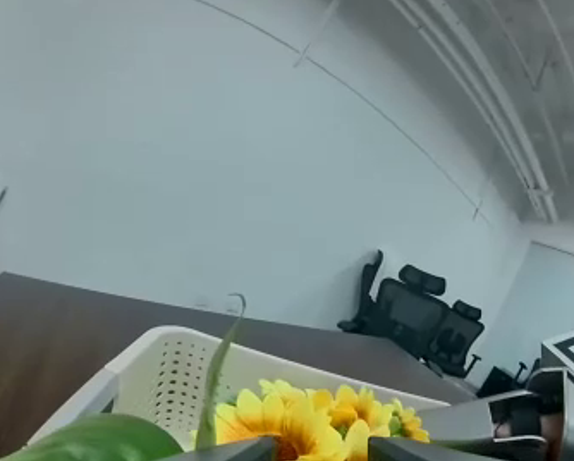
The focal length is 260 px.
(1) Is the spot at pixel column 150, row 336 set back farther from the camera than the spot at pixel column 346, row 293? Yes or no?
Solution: no
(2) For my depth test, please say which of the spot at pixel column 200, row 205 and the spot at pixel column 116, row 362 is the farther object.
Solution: The spot at pixel column 200, row 205, it's more distant.
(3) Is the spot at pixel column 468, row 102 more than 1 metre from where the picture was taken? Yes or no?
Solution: yes
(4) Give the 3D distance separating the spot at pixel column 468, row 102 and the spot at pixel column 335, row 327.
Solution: I get 2.56 metres.
